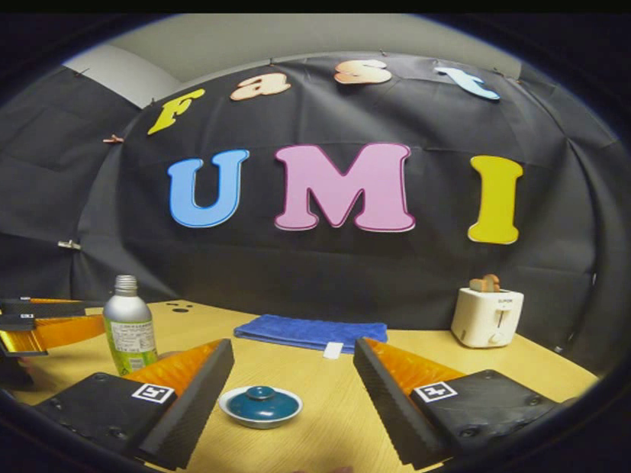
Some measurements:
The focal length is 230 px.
From the lens, the spot at [441, 121] is about 18.0 in away.
From the viewpoint of this photo, the spot at [295, 350] is 16.0 in away.
Checking the spot at [336, 433] against the spot at [169, 220], the farther from the camera turns out to be the spot at [169, 220].
Along the camera's viewing axis, the spot at [176, 159] is 24.7 in out.
